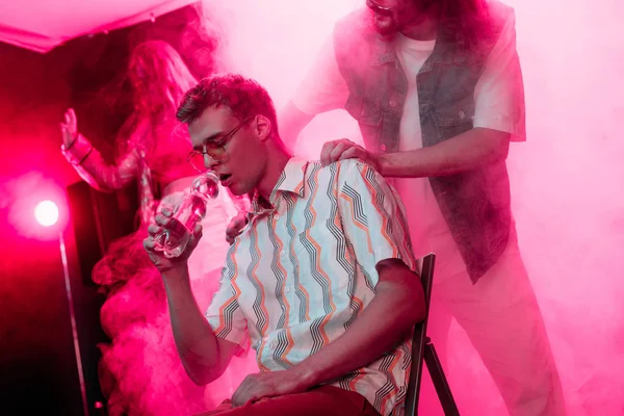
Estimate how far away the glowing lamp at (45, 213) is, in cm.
325.2
